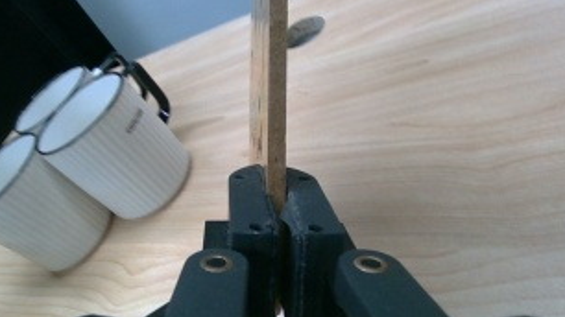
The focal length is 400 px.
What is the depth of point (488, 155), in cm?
21.5
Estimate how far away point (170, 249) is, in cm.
30.1
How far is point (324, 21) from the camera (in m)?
0.39
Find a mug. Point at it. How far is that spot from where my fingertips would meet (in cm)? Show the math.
Where the fingertips would meet: pixel (264, 196), depth ≈ 11.2 cm
Mug: pixel (111, 144), depth ≈ 28.6 cm
Forward = object depth - fingertip depth = 28.6 - 11.2 = 17.4 cm
Right of the fingertips ≈ -9.5 cm
Down from the fingertips ≈ -2.7 cm
Straight-line distance = √(forward² + right² + down²) = √(17.4² + (-9.5)² + (-2.7)²) = 20.0 cm
